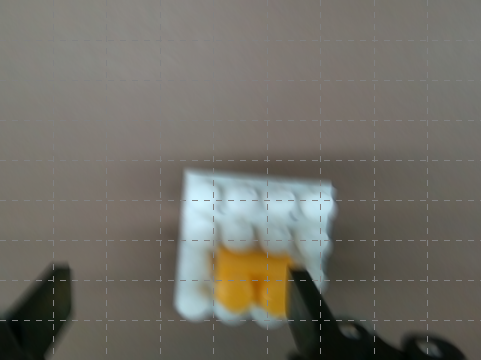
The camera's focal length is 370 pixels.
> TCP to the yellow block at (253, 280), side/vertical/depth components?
1.9 inches right / 2.4 inches down / 4.6 inches forward
